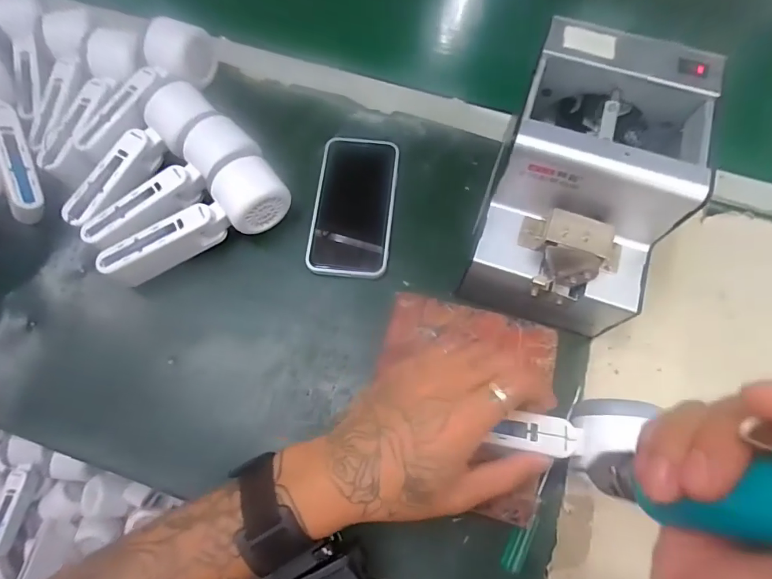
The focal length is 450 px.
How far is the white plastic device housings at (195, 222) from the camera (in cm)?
39.5
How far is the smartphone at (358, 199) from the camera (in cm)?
42.7
